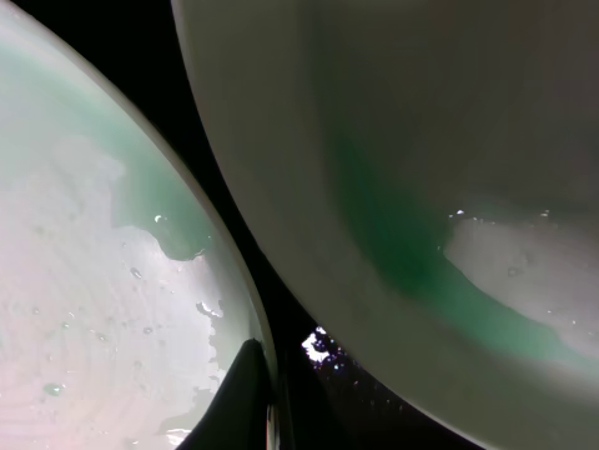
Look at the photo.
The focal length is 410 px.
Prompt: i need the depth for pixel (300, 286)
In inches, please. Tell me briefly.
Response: From the viewpoint of this photo, pixel (300, 286) is 3 inches away.

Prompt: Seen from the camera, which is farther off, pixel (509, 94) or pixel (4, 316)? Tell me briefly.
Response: Ranking pixel (509, 94) and pixel (4, 316) by depth, the farther comes out as pixel (4, 316).

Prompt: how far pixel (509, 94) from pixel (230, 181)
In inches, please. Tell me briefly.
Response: From pixel (509, 94) to pixel (230, 181) it is 2 inches.

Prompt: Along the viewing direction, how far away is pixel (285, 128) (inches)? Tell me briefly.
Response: In this image, the depth of pixel (285, 128) is roughly 3 inches.

